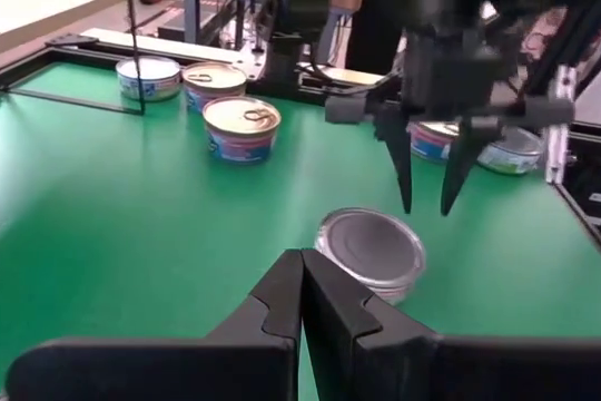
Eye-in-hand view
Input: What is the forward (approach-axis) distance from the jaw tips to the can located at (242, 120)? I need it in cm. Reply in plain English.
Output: The forward distance from the fingertips along the approach axis to the can located at (242, 120) is 30.8 centimetres.
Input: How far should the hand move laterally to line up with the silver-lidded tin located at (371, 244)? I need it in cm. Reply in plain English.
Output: Lining my fingers up with the silver-lidded tin located at (371, 244) takes a sideways move of 6.3 centimetres right.
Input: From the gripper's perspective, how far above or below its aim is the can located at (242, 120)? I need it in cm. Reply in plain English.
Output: Measured in the wrist cam image, the can located at (242, 120)'s vertical distance from the end effector's aim line is 0.6 centimetres up.
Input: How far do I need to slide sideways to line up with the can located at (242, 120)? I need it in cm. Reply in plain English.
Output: The arm's lateral step to align the jaws with the can located at (242, 120) is 4.3 centimetres left.
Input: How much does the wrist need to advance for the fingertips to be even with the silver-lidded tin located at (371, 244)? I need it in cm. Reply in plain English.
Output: Only counting the approach direction, the silver-lidded tin located at (371, 244) is forward of the fingertip plane by 14.4 centimetres.
